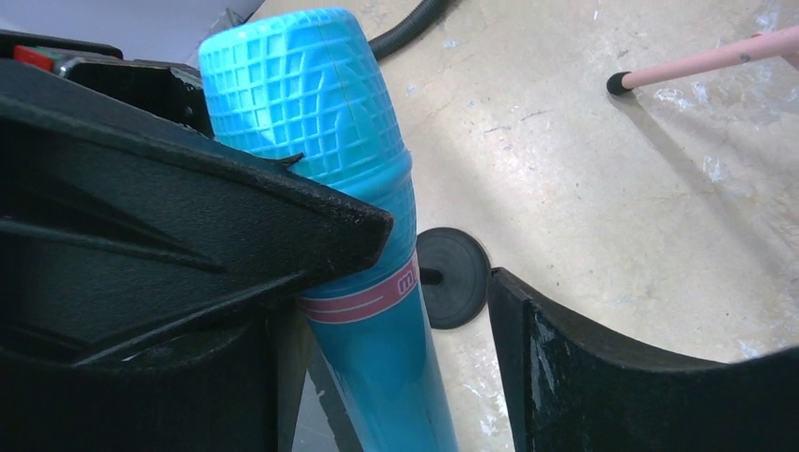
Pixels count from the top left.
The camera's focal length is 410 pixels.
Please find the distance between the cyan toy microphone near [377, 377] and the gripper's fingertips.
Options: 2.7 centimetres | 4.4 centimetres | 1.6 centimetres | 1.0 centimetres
4.4 centimetres
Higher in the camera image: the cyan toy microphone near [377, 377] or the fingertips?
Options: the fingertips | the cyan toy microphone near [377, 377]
the fingertips
